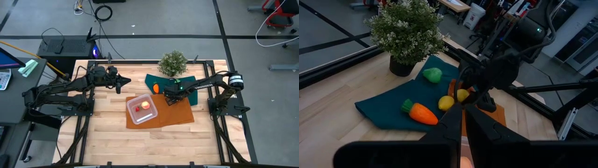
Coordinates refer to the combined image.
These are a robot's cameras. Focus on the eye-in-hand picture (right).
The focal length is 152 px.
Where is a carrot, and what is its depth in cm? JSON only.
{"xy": [421, 113], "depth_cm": 34.4}
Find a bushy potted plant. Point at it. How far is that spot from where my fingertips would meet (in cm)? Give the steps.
Where the fingertips would meet: pixel (463, 111), depth ~ 11.0 cm
Bushy potted plant: pixel (409, 32), depth ~ 33.3 cm
Ahead = object depth - fingertip depth = 33.3 - 11.0 = 22.3 cm
Right of the fingertips ~ -10.0 cm
Down from the fingertips ~ -13.6 cm
Total distance = sqrt(ahead**2 + right**2 + down**2) = sqrt(22.3**2 + (-10.0)**2 + (-13.6)**2) = 28.0 cm
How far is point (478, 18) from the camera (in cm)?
396.2
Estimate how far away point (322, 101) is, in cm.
30.0
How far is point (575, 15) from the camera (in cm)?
449.1
